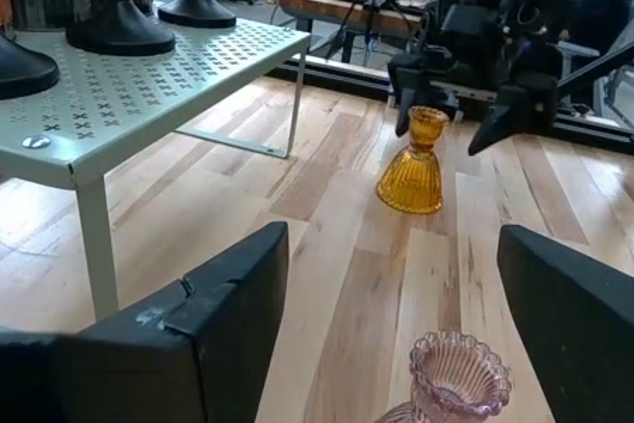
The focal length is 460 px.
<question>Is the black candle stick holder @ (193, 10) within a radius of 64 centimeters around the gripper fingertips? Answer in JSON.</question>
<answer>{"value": true}</answer>
